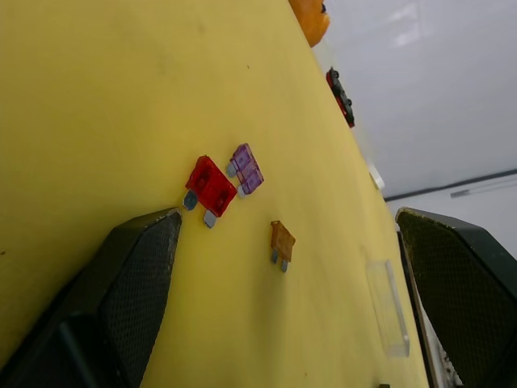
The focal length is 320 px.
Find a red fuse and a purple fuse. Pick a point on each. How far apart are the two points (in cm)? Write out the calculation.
Red fuse: at (208, 186), depth: about 11.5 cm
Purple fuse: at (243, 166), depth: about 13.9 cm
Gap across the image: about 1.5 cm
Depth gap = 13.9 - 11.5 = 2.4 cm
Distance = sqrt(gap across the image^2 + depth gap^2) = sqrt(1.5^2 + 2.4^2) = 2.8 cm
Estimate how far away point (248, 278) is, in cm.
12.6
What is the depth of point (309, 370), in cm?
15.0
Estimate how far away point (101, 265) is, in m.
0.062
